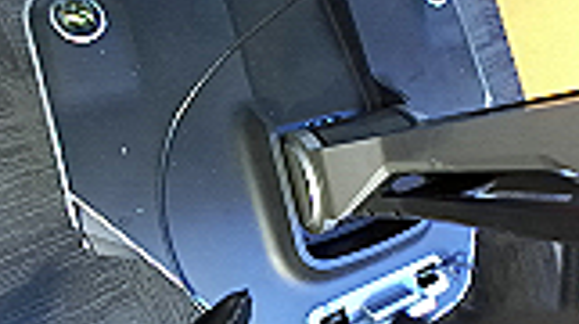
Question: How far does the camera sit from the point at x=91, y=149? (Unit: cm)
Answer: approx. 35.5 cm

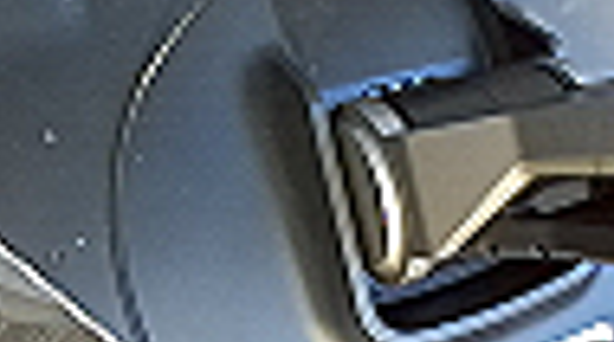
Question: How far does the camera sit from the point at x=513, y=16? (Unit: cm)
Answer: approx. 46.5 cm

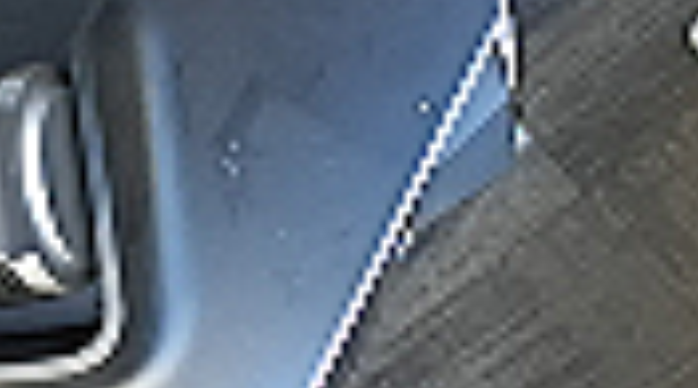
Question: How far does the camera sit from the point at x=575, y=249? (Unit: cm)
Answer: approx. 61.0 cm

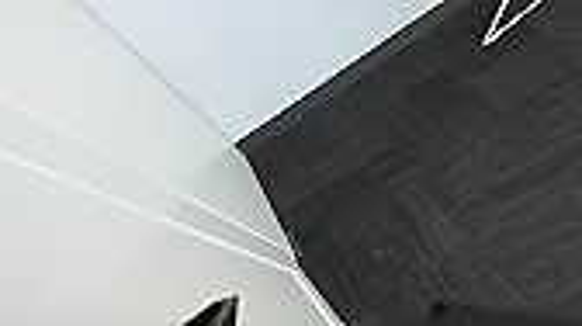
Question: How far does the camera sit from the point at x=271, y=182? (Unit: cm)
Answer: approx. 124.1 cm

